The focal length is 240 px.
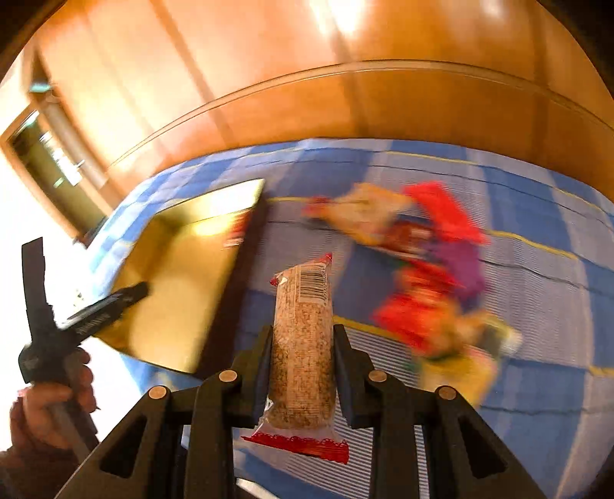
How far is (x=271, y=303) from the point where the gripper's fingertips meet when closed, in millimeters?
133

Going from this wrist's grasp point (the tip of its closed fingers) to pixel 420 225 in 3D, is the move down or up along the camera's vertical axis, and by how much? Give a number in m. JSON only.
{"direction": "up", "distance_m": 0.083}

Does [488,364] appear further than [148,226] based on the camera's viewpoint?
No

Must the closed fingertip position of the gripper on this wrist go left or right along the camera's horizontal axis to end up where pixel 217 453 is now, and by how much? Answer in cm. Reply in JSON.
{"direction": "left", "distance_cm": 2.2}

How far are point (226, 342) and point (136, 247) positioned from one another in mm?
304

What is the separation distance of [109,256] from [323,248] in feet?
2.105

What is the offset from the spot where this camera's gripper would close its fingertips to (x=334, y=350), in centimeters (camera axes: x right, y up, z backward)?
(1.3, -0.1, 2.9)

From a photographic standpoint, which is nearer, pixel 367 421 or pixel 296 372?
pixel 367 421

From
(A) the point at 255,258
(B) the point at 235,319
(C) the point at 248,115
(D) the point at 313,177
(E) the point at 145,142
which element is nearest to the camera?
(B) the point at 235,319

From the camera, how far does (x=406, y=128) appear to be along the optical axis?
38.0 cm

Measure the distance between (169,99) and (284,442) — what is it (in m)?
0.839

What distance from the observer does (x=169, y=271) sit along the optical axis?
1.193 ft

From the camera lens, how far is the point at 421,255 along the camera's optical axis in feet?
0.693

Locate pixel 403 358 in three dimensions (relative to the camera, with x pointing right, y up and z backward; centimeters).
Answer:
(9.1, -8.0, -18.5)

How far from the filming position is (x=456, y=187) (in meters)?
0.275

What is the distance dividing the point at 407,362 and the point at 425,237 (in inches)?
5.11

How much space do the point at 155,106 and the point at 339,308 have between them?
0.851m

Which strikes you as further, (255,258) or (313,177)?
(313,177)

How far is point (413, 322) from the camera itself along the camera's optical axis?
171mm

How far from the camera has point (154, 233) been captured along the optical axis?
0.415 metres

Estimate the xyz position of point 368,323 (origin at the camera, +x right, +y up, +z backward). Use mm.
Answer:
(63, -54, -215)

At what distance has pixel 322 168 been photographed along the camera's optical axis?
381 mm

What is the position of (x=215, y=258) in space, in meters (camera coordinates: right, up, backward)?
(-0.128, 0.014, -0.336)

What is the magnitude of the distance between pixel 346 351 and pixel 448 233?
21.7 centimetres

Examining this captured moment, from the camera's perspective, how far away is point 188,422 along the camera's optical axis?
61mm

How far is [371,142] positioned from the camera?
394 millimetres

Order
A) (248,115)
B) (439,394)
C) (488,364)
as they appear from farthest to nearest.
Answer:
(248,115)
(488,364)
(439,394)
